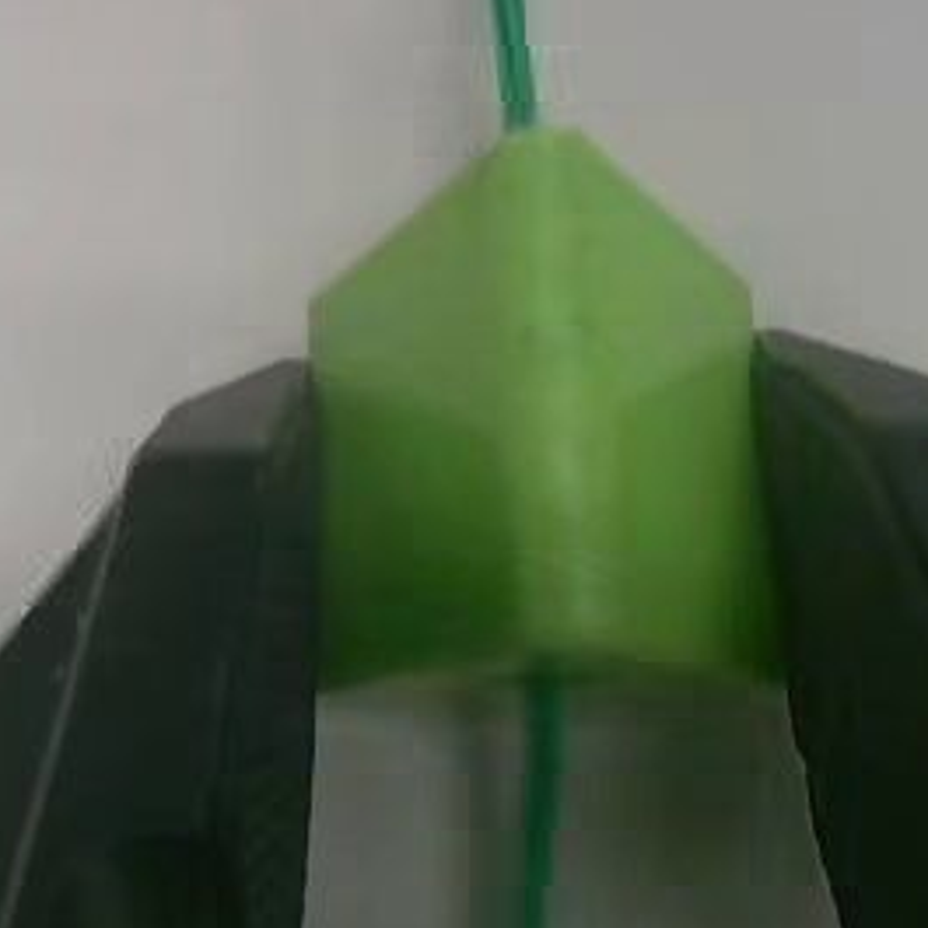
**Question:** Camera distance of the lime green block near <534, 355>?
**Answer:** The depth is 3 in.

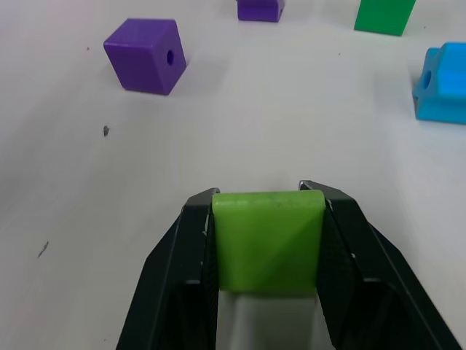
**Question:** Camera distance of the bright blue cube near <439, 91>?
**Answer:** The depth is 4 in.

